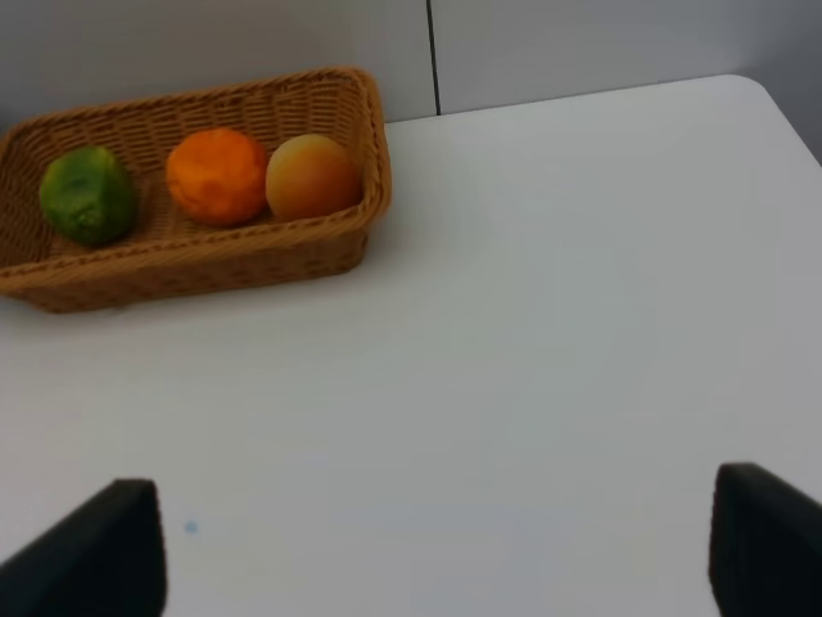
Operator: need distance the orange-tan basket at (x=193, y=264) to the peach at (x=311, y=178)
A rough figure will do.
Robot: 0.10 meters
